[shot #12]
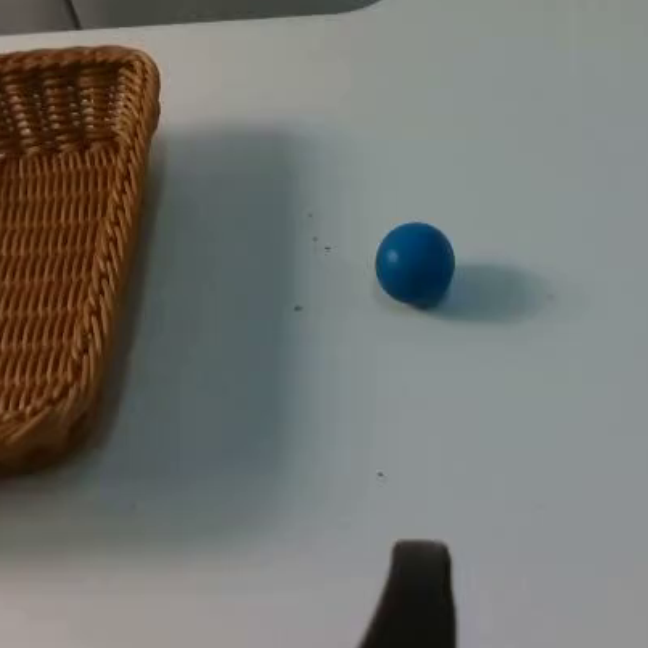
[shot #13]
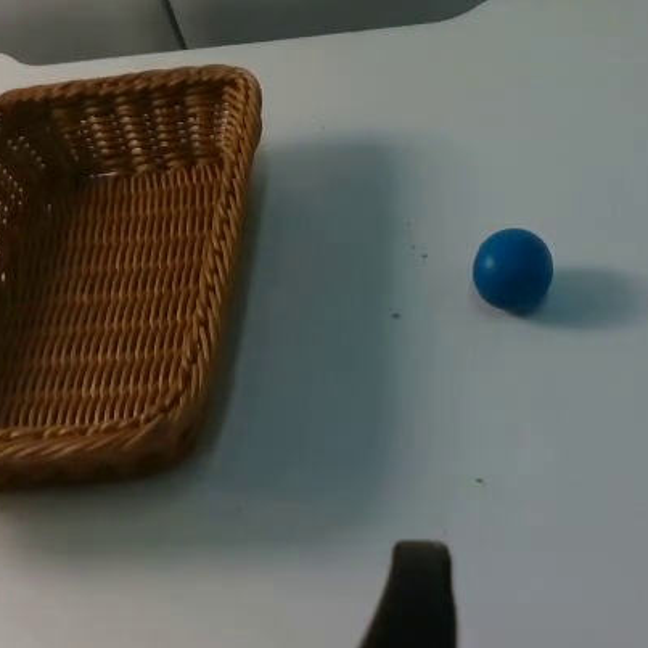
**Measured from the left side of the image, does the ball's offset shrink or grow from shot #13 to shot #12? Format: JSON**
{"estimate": "shrink"}

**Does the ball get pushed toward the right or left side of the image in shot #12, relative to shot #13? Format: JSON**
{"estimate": "left"}

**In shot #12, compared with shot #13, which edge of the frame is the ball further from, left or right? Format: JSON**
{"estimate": "right"}

